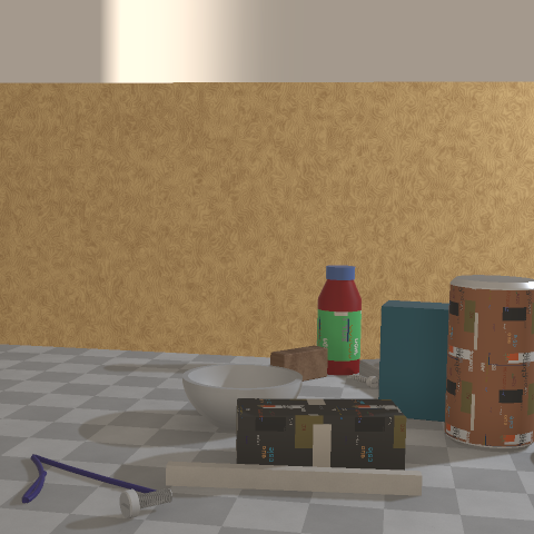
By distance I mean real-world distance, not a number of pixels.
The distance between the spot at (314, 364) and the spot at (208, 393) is 22.1 centimeters.
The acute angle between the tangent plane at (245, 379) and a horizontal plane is 68°.
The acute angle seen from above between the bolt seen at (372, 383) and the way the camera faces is 35°.
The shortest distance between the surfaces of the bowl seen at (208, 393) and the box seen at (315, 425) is 3.2 centimeters.
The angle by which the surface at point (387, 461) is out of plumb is 0°.
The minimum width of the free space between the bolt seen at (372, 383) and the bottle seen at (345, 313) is 3.1 centimeters.
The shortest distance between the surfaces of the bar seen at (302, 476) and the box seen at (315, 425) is 1.4 centimeters.
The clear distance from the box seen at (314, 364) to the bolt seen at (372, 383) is 3.3 centimeters.
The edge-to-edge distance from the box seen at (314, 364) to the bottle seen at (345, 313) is 0.8 centimeters.
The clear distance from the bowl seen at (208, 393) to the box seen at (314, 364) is 9.0 centimeters.
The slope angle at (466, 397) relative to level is 90°.
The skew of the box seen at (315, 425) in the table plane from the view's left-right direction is 3°.
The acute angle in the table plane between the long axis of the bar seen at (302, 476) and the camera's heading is 86°.
